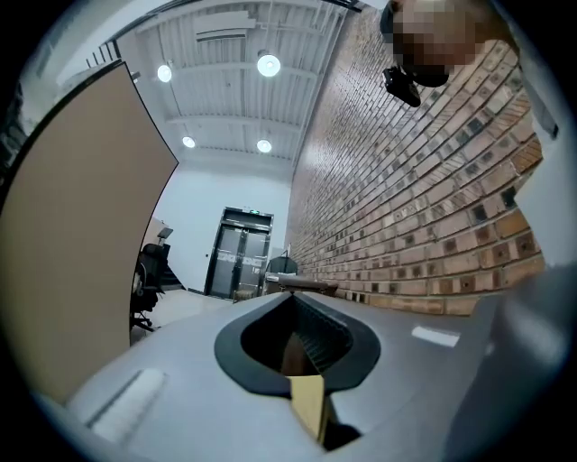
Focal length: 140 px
Input: please estimate depth for the surface at x=288, y=241
A. 352 cm B. 652 cm C. 1208 cm
Output: A
Input: I'm checking: the surface at x=339, y=191 further than 300 cm from the camera?
A. Yes B. No
Output: B
Input: how far the surface at x=186, y=140 from the surface at x=288, y=241
A. 242 cm B. 474 cm
Output: B
